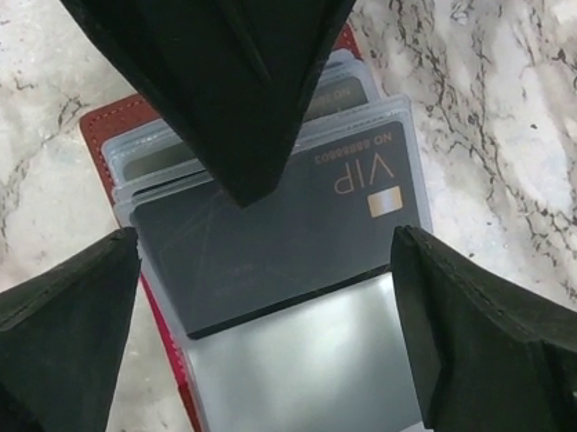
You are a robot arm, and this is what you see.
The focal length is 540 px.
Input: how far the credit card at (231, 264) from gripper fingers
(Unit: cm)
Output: 2.2
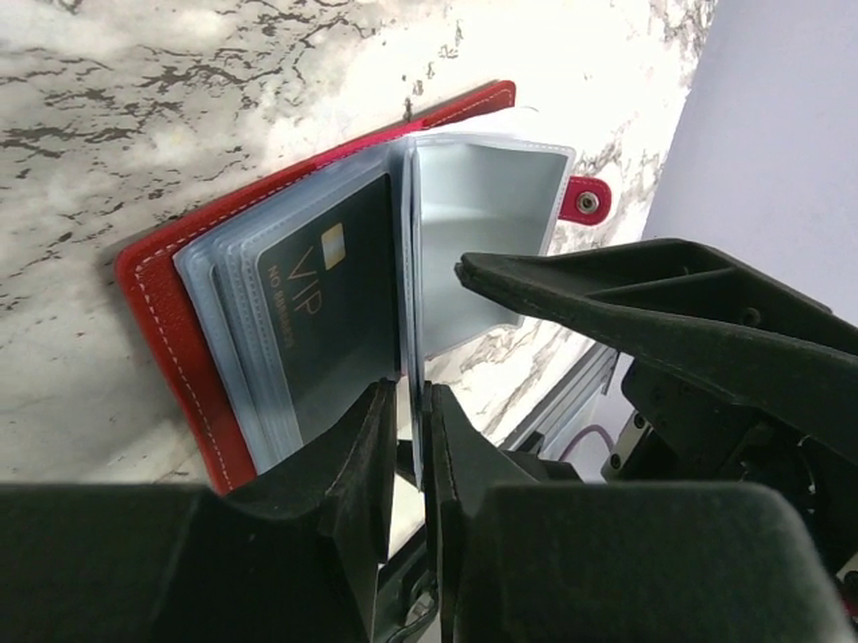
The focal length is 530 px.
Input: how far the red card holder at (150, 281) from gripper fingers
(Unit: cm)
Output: 7.1
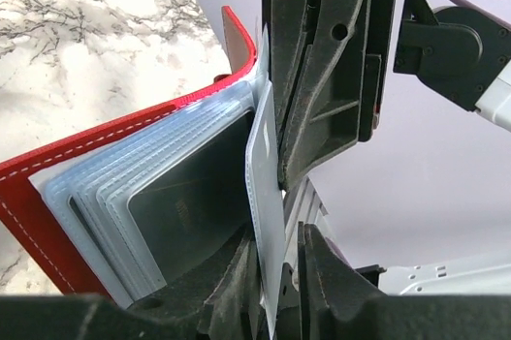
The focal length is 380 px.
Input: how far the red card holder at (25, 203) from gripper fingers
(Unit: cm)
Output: 8.3
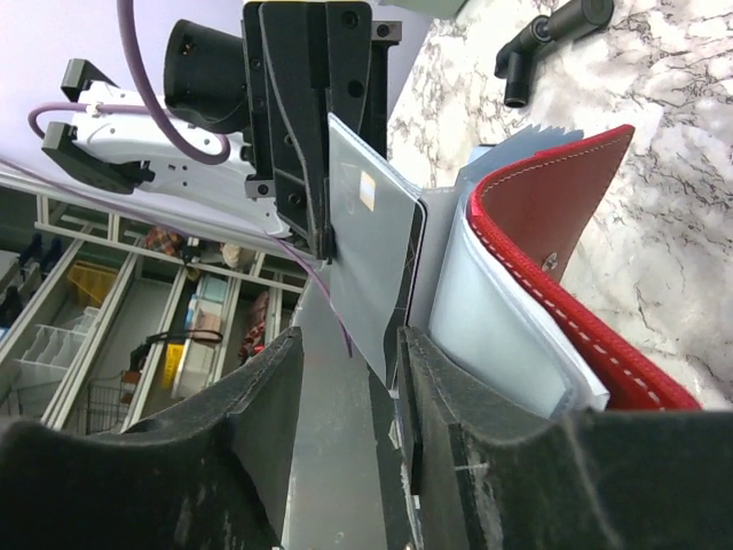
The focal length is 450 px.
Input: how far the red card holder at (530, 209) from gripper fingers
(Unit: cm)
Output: 7.4
